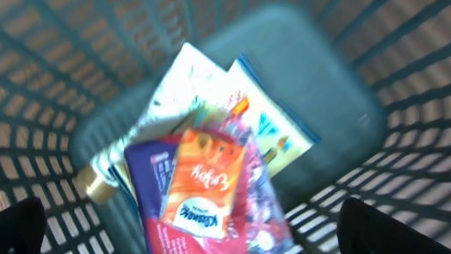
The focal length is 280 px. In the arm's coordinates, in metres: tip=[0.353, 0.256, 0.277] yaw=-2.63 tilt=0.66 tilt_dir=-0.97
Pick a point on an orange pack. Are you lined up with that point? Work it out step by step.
Orange pack: at (206, 177)
Spot straight below the gripper: (196, 190)
Error right in the picture ≈ 0.008 m
Error up in the picture ≈ 0.009 m
Picture right, in the arm's axes = (cos(yaw), sin(yaw)) = (cos(-2.63), sin(-2.63)) = (-0.872, -0.490)
Picture up, in the arm's axes = (-sin(yaw), cos(yaw)) = (0.490, -0.872)
Move = error right × picture right + error up × picture up = 0.008 × (-0.872, -0.490) + 0.009 × (0.490, -0.872) = (-0.003, -0.012) m
New position = tip + move = (0.353, 0.256) + (-0.003, -0.012) = (0.350, 0.244) m
Length of the move = √((-0.003)² + (-0.012)²) = 0.012 m
Lined up (within 0.02 m)? 0.012 < 0.02, so yes
